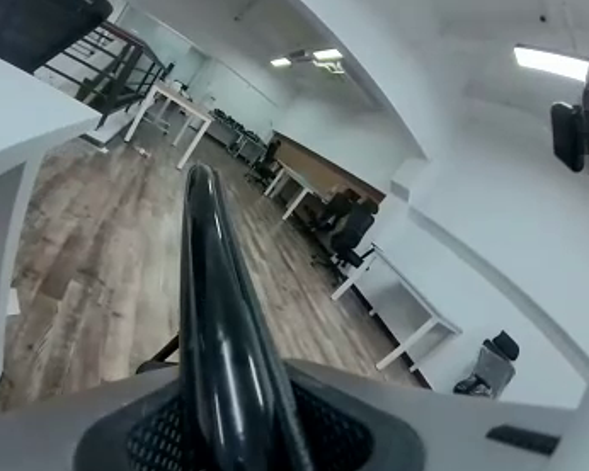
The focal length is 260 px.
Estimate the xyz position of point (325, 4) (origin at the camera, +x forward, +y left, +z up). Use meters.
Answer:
(1.954, -0.391, 2.150)

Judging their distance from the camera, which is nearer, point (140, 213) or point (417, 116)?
point (140, 213)

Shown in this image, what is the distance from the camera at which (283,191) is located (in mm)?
5747

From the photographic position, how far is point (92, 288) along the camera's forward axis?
32.56 inches

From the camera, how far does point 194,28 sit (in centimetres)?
441.8

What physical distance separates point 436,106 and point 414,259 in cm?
200.1

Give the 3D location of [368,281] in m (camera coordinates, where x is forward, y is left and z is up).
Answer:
(3.691, -1.073, -0.655)

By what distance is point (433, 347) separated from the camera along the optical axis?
8.997 feet

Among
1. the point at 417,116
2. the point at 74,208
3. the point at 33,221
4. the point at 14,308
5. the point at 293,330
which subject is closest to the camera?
the point at 14,308

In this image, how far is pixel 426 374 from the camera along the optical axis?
264.8cm

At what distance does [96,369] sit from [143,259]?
2.276 feet

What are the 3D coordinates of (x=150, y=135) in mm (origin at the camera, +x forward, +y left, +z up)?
(3216, 2055, 1505)

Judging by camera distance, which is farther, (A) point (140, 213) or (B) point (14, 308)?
(A) point (140, 213)

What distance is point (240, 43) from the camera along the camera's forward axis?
4.911 m

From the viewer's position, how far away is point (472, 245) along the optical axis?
9.283 ft

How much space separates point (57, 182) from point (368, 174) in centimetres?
431.6

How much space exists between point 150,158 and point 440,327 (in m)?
3.811

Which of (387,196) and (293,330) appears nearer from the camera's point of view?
(293,330)

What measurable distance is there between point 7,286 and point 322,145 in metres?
5.764

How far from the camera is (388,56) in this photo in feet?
8.090

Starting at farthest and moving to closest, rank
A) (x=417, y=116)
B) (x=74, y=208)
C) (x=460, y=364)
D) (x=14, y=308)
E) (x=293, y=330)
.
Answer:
(x=417, y=116) > (x=460, y=364) > (x=293, y=330) > (x=74, y=208) > (x=14, y=308)

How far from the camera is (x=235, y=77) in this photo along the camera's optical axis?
519.8 cm

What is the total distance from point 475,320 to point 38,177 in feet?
13.114
